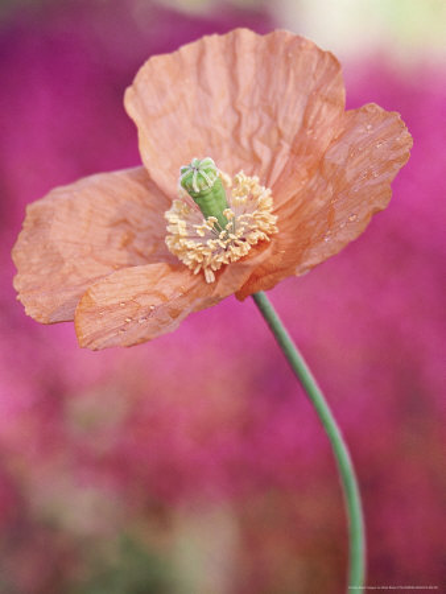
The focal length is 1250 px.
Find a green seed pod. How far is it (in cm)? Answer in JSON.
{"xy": [205, 188], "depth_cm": 19.8}
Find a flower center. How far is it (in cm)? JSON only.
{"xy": [217, 218], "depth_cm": 20.5}
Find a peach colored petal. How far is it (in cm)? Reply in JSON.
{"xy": [236, 106], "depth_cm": 21.5}
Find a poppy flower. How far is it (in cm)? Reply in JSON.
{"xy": [263, 160], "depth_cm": 21.4}
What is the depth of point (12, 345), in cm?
27.1
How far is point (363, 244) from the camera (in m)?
0.27
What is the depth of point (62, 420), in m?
0.27
